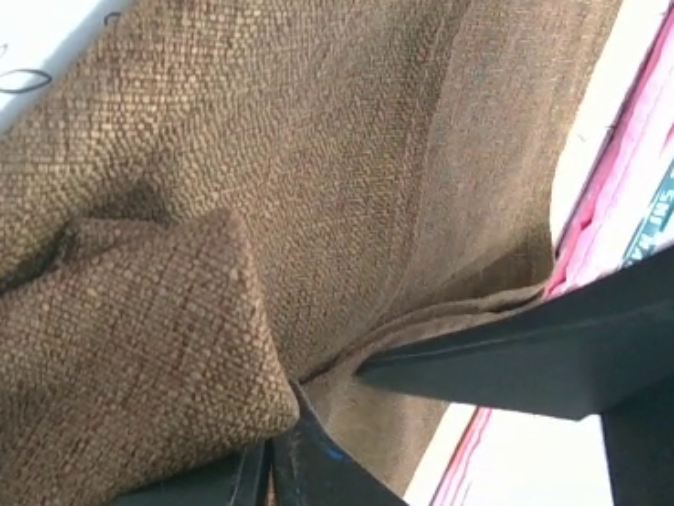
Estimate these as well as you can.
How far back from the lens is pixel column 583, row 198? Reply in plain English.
Around 38.6 cm.
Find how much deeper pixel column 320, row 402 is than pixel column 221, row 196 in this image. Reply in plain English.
Just about 6.9 cm.
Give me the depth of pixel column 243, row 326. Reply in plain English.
Maybe 8.9 cm.
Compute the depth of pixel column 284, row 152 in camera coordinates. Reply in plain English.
Approximately 12.4 cm.
